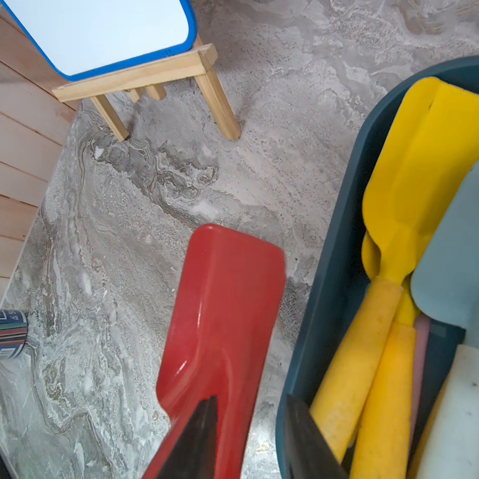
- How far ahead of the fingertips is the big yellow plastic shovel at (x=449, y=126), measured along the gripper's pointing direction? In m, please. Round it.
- The gripper's remaining advance to be level with the big yellow plastic shovel at (x=449, y=126) is 0.10 m.
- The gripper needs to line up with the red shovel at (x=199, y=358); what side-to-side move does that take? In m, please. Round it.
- The left/right displacement of the red shovel at (x=199, y=358) relative to the tool tip is 0.02 m to the left.
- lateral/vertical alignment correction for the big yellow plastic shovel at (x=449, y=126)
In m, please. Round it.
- For a straight-on approach to the big yellow plastic shovel at (x=449, y=126), shift the end effector 0.10 m to the right and 0.08 m up.
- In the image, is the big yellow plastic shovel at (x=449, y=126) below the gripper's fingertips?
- No.
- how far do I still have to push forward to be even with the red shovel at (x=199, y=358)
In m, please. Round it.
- The gripper's remaining advance to be level with the red shovel at (x=199, y=358) is 0.02 m.
